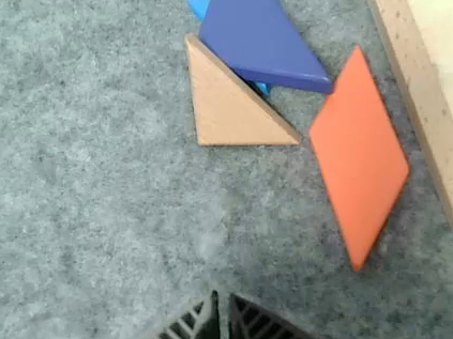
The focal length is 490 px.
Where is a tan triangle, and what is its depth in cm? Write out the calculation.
Pixel: (231, 109)
Edges: (197, 138), (248, 84)
Apparent size = sqrt((248 - 197)**2 + (138 - 84)**2) = 74 px
True size ~ 2.2 cm
Distance from the camera = focal length * true size / apparent size = 490 * 2.2 / 74 = 14.6 cm
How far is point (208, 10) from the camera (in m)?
0.16
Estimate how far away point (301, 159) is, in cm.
15.2
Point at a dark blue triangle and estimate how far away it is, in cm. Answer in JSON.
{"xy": [259, 31], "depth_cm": 15.6}
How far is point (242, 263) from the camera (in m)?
0.14
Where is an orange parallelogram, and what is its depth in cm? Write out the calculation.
Pixel: (360, 170)
Edges: (320, 170), (400, 143)
Apparent size = sqrt((400 - 320)**2 + (170 - 143)**2) = 84 px
True size ~ 2.4 cm
Distance from the camera = focal length * true size / apparent size = 490 * 2.4 / 84 = 14.0 cm
